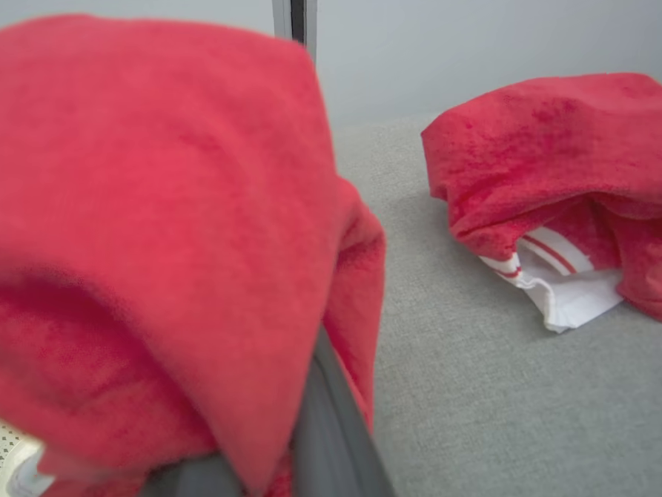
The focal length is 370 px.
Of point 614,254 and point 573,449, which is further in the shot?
point 614,254

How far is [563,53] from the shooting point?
0.836 metres

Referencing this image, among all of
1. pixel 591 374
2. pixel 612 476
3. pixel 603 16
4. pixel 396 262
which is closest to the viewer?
pixel 612 476

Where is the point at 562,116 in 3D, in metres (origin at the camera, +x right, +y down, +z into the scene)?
(0.134, -0.077, 0.231)

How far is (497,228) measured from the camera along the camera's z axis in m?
0.244

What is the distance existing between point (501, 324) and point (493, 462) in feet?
0.284

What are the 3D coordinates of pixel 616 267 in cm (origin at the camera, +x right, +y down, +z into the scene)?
(18.2, 1.2, 25.7)

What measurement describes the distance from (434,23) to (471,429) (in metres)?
0.728

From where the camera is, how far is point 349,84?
29.07 inches

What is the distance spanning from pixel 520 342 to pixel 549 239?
0.068m

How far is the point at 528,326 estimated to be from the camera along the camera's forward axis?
25.3 cm

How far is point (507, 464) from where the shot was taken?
199 millimetres

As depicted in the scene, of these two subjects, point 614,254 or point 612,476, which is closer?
point 612,476

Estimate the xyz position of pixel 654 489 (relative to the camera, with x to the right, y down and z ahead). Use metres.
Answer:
(0.160, 0.119, 0.191)

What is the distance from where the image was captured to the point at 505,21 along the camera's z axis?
0.748 m

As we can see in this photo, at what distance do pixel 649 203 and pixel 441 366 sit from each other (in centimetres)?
14.4

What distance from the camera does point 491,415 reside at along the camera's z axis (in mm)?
216

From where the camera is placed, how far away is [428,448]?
0.208 m

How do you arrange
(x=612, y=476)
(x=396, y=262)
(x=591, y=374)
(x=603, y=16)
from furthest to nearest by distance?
1. (x=603, y=16)
2. (x=396, y=262)
3. (x=591, y=374)
4. (x=612, y=476)

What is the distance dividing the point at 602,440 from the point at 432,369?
8.9cm

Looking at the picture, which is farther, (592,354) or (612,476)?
(592,354)

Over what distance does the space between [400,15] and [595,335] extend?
2.104ft

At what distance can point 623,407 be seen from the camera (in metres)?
0.218
